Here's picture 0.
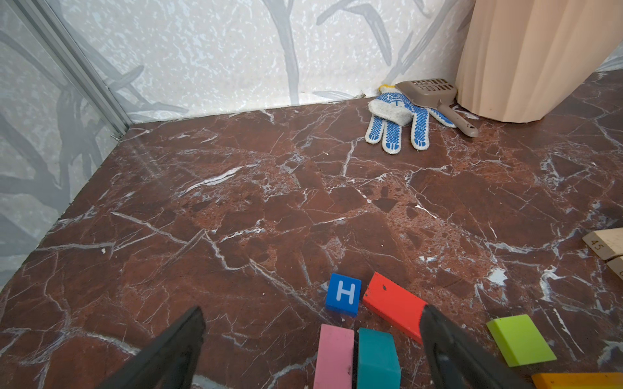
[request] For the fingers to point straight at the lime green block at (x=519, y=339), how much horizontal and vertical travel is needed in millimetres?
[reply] 170 mm to the right and 91 mm down
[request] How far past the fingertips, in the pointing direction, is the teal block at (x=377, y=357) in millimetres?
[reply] About 37 mm
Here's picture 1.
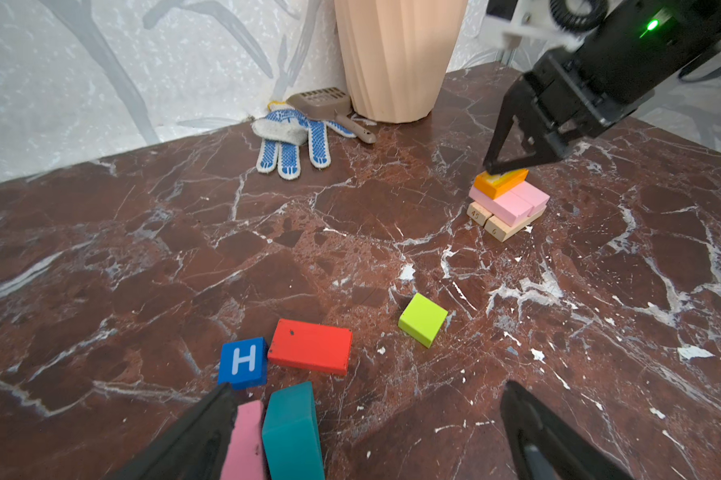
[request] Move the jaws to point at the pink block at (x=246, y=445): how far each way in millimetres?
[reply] 74 mm to the left and 94 mm down
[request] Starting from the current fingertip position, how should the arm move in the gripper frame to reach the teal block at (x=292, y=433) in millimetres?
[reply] 44 mm to the left, 83 mm down and 37 mm forward
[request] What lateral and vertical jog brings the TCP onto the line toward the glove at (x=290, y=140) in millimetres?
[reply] 106 mm to the left and 32 mm up
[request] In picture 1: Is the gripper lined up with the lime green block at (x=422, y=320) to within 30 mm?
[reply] No
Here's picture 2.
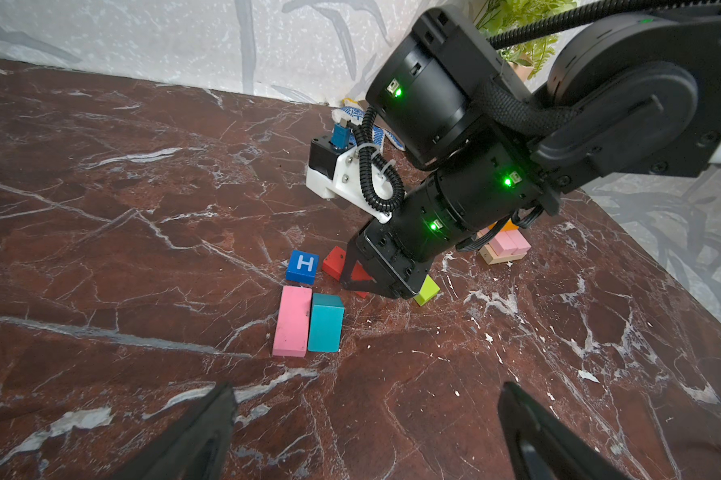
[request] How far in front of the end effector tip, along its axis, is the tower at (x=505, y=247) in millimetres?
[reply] About 285 mm
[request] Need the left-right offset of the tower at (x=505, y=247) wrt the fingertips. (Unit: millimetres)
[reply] 204 mm to the right
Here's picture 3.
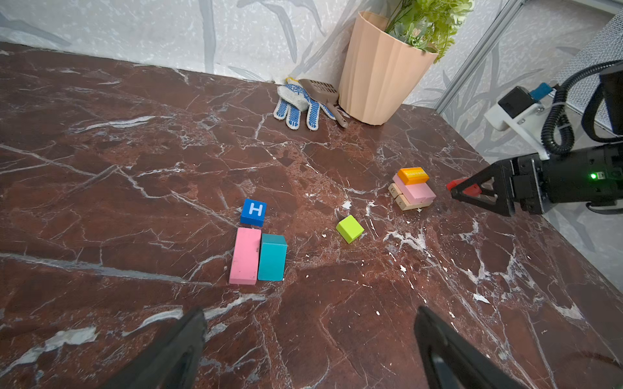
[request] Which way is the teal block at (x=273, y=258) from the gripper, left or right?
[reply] Left
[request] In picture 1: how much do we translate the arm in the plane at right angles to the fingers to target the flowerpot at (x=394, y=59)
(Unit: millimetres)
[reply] 42 mm to the right and 128 mm up
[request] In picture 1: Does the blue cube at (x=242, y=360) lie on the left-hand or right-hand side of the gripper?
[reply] Left
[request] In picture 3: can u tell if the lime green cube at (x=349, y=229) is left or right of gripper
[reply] Right
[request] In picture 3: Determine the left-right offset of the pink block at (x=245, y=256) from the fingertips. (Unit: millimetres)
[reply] 73 mm to the left
